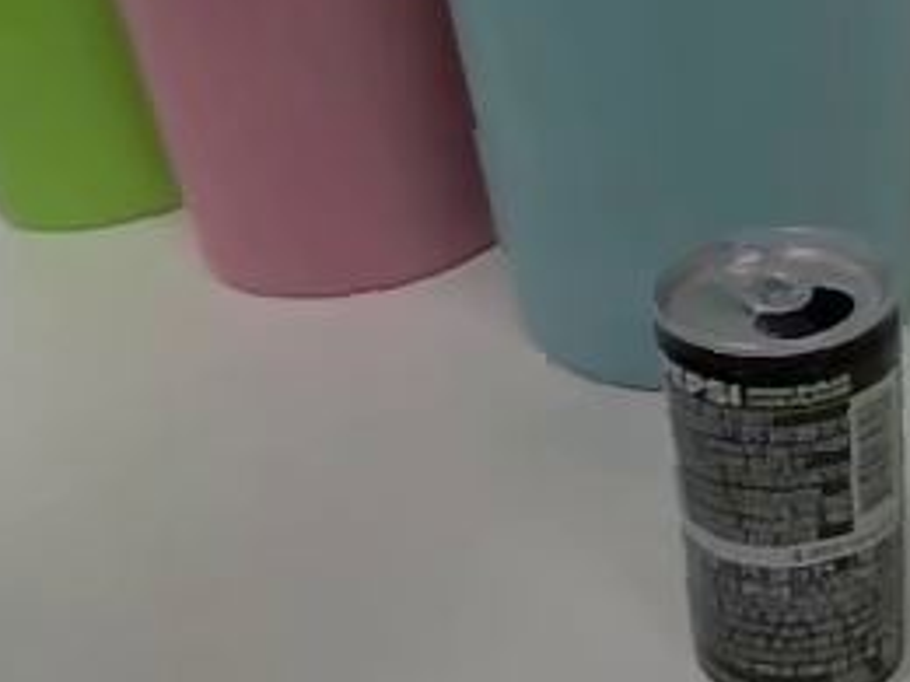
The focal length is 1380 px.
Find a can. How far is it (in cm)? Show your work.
Pixel: (789, 466)
Endpoints: (677, 477), (905, 470)
Size in the image = √((905 − 677)² + (477 − 470)²) = 228 px
Real size ≈ 4.9 cm
Distance from the camera = focal length × real size / size in the image = 1380 × 4.9 / 228 = 29.7 cm
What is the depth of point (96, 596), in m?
0.413
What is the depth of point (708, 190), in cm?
40.7
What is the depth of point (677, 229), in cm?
41.6
